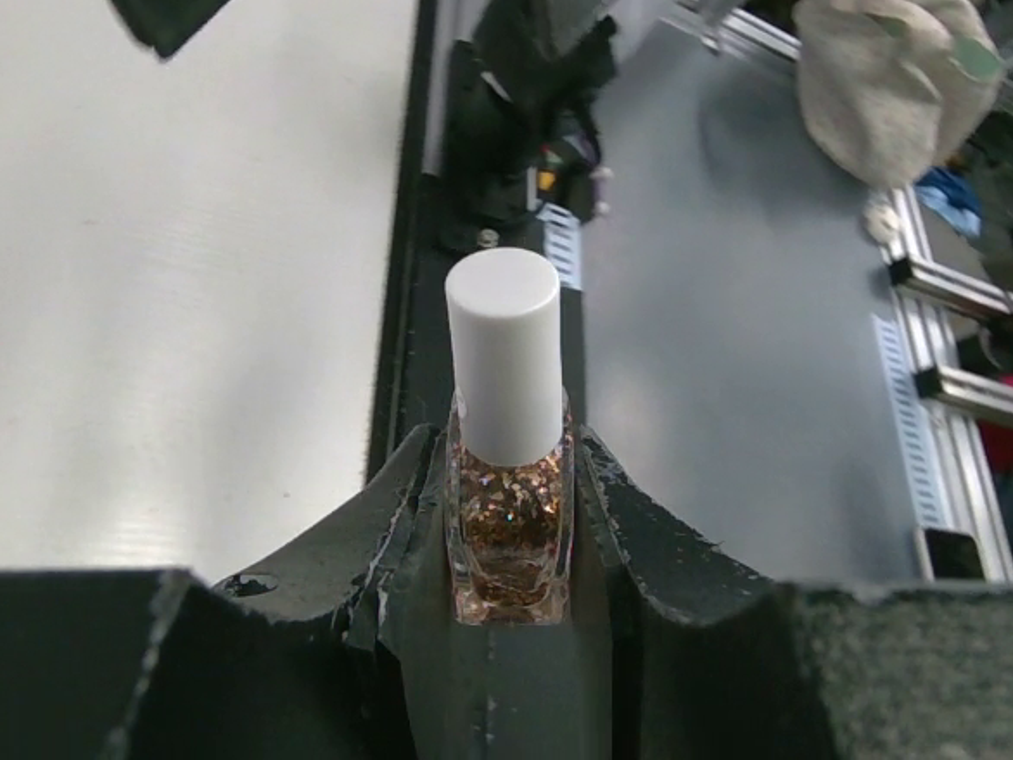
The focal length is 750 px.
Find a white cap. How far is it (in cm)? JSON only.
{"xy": [503, 285], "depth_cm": 10.2}
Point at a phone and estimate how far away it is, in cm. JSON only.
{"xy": [946, 548], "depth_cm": 63.1}
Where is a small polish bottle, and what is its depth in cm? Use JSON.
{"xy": [509, 436], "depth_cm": 11.2}
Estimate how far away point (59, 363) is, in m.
0.373
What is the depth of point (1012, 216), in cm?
303.9
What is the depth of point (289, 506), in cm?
39.7
